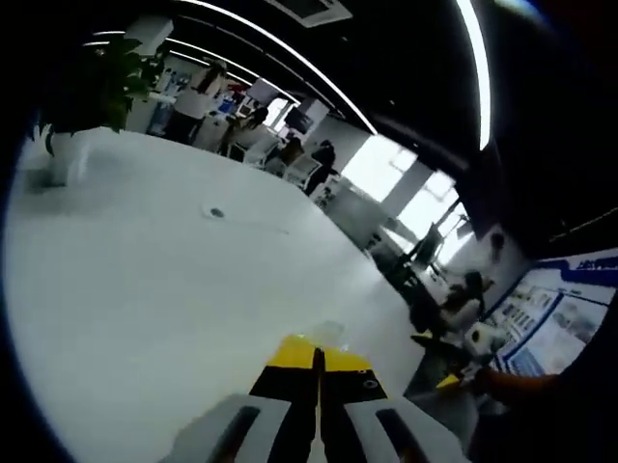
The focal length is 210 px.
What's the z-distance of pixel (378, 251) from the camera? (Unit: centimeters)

Pixel (378, 251) sits about 227 cm away.

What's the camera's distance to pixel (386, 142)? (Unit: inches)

It's about 181 in away.

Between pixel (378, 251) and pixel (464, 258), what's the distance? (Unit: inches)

About 99 in, straight-line.

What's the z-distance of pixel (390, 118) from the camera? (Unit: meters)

It's about 3.68 m away.

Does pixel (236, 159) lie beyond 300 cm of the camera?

No.

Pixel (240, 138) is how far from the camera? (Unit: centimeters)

I'd estimate 223 cm.

